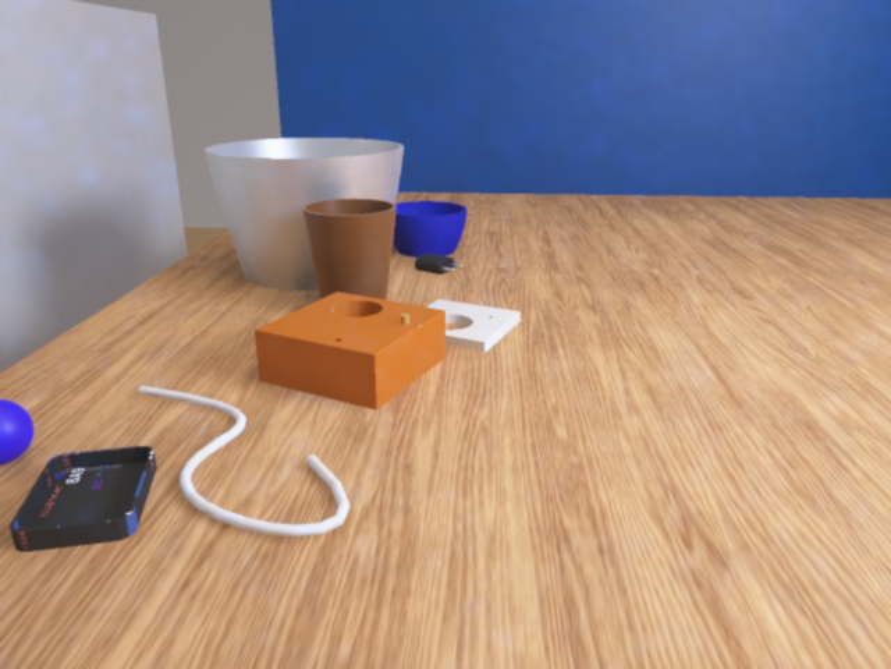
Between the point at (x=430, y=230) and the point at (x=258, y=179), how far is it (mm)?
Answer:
238 mm
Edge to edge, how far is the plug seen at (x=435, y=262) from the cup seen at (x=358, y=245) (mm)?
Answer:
115 mm
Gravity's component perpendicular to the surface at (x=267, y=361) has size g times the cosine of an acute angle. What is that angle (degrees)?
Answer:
90°
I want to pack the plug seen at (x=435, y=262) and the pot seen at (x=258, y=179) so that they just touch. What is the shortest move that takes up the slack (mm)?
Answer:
36 mm
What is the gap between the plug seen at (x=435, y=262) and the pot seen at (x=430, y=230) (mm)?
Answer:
29 mm
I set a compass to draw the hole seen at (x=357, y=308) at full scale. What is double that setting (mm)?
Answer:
42 mm
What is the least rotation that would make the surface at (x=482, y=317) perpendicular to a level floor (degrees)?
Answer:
90°
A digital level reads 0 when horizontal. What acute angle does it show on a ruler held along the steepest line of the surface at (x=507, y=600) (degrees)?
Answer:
0°
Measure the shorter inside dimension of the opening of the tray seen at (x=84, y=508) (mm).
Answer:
54 mm
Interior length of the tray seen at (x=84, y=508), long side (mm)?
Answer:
73 mm
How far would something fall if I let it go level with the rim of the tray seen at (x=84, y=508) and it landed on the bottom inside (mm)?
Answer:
10 mm
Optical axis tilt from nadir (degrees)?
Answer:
69°
